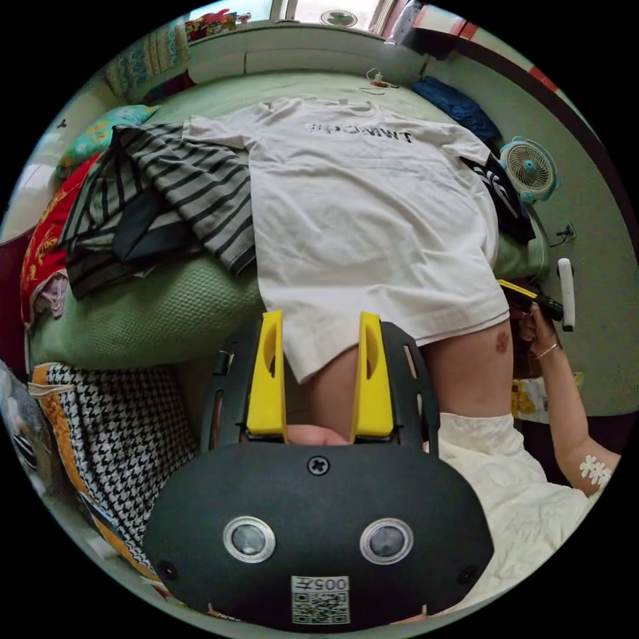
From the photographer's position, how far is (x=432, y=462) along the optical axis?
0.045 meters

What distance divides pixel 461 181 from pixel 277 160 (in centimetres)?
45.7

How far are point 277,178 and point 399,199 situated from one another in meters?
0.227

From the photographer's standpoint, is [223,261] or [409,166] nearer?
[223,261]

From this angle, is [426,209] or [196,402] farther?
[196,402]

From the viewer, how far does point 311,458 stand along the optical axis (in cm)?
4.8

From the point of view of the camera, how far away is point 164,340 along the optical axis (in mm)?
242

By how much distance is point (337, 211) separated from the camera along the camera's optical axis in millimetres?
272

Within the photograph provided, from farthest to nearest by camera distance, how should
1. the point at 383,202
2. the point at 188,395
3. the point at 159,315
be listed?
1. the point at 188,395
2. the point at 383,202
3. the point at 159,315

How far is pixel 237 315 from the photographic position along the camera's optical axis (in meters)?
0.260

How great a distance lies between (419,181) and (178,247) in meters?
0.479

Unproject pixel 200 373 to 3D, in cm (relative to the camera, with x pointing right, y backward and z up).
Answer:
(-47.4, -62.0, -19.4)

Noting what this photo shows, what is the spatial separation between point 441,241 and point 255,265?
0.320m

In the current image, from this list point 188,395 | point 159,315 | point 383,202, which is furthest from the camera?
point 188,395

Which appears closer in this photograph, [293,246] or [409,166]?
[293,246]

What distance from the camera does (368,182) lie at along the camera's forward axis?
0.928 feet

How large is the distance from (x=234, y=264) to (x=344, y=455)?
252 mm

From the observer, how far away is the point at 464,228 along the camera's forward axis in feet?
0.972

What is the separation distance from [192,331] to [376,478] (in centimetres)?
30.6

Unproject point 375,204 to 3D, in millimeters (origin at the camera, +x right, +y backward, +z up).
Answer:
(91, -280, 207)

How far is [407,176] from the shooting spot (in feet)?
0.999

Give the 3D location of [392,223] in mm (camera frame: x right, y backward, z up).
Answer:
(116, -273, 165)

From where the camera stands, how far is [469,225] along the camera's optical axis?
0.981 feet
